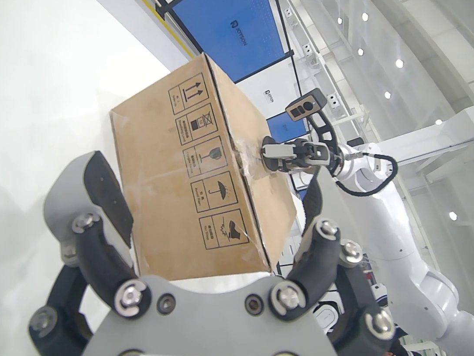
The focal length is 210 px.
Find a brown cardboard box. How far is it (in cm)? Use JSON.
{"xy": [207, 209], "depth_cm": 22.4}
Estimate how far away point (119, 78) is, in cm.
33.7
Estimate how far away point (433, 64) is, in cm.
363.4
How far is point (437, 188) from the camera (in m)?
4.452
